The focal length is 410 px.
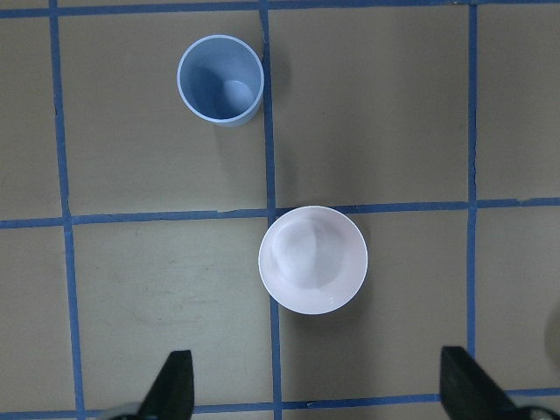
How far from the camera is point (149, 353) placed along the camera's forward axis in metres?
0.489

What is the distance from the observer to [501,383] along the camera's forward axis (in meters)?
0.502

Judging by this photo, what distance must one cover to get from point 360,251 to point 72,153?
34.9cm

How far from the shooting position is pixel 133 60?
0.464 metres

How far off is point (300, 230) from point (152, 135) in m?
0.205

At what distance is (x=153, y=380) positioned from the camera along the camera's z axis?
0.492 m

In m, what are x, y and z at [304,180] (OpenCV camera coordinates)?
(0.027, -0.037, 0.478)

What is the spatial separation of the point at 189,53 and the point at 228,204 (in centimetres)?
17.5

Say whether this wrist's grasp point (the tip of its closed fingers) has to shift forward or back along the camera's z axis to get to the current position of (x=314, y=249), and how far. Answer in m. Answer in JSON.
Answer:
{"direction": "forward", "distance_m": 0.321}

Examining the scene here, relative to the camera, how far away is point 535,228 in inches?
19.24

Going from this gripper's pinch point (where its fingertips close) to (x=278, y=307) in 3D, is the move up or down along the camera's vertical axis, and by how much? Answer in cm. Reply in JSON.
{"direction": "down", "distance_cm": 5.8}

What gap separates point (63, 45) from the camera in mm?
461

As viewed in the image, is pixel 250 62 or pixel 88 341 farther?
pixel 88 341

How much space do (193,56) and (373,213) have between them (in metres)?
0.263

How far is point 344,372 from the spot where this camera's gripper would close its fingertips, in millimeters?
370

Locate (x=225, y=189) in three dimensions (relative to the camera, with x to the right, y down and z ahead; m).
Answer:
(-0.067, -0.026, 0.477)

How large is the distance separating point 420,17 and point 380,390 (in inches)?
17.58

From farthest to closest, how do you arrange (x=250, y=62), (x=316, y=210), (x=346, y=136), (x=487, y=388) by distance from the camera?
(x=346, y=136) → (x=316, y=210) → (x=250, y=62) → (x=487, y=388)

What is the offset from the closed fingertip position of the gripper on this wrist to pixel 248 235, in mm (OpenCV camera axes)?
(-53, -29, 321)

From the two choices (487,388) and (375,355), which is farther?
(375,355)

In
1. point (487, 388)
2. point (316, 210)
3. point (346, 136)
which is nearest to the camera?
point (487, 388)

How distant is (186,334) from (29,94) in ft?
1.092

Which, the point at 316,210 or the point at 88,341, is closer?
the point at 316,210

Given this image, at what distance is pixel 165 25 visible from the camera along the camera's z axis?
1.516ft

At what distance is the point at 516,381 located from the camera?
50.3cm

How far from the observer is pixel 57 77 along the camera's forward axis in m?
0.463

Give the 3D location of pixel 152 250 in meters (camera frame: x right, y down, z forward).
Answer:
(-0.153, 0.046, 0.480)
